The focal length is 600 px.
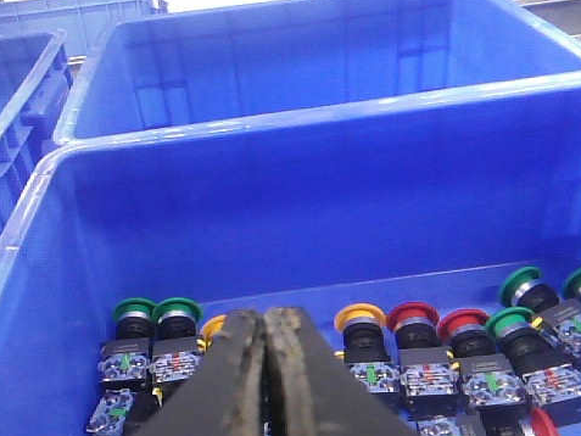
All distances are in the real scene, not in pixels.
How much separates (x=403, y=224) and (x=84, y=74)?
0.316 metres

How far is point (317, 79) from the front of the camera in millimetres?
721

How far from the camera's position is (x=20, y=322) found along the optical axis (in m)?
0.310

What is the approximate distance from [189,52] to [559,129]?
0.410 meters

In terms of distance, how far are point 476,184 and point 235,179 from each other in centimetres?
18.9

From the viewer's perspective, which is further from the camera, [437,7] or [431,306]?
[437,7]

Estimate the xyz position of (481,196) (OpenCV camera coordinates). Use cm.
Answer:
(15.1, -1.7, 48.3)

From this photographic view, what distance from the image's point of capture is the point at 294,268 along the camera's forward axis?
0.495m

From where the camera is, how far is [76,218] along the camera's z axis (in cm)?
41.9

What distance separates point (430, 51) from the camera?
0.730 meters

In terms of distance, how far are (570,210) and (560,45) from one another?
0.142 meters

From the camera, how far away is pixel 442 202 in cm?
48.0

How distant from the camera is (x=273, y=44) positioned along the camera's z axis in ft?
2.283

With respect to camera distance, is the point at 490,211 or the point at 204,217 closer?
the point at 204,217

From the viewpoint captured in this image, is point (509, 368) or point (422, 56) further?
point (422, 56)

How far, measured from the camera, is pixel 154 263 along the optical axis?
1.540ft

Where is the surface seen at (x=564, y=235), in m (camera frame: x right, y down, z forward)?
(0.228, 0.015, 0.514)

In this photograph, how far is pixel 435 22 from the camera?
0.718 metres

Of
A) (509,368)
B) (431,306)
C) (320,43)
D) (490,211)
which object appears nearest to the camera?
(509,368)

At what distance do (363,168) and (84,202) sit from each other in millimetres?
206

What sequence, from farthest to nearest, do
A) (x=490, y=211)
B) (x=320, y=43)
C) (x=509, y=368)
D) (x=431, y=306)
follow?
(x=320, y=43)
(x=490, y=211)
(x=431, y=306)
(x=509, y=368)

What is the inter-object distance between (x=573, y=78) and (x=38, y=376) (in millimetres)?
414

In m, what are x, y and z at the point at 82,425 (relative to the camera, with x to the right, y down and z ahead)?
(-0.132, 0.132, 0.377)
